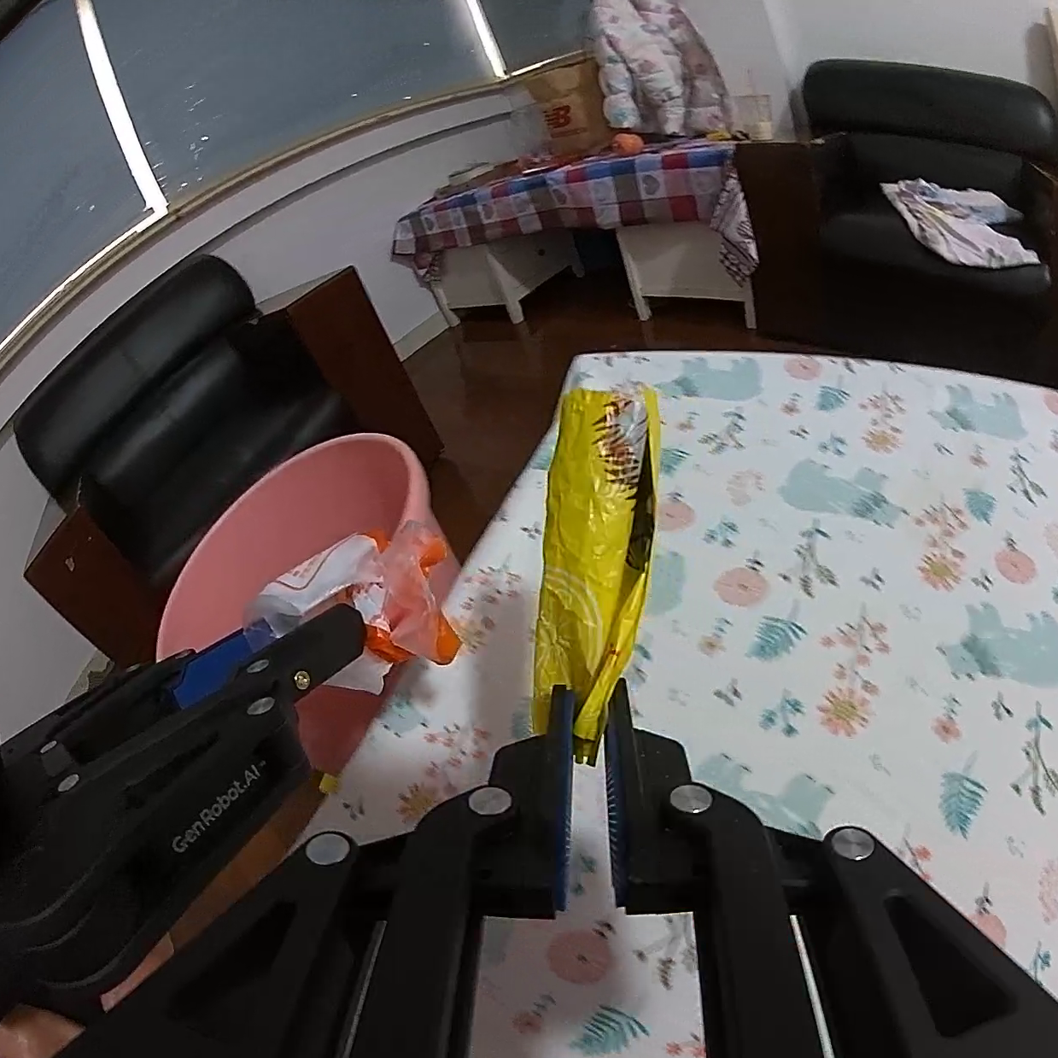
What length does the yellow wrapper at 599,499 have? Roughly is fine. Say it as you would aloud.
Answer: Nine centimetres
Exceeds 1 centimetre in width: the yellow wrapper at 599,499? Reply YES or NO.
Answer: YES
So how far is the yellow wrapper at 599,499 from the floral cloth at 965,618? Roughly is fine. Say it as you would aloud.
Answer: Eighteen centimetres
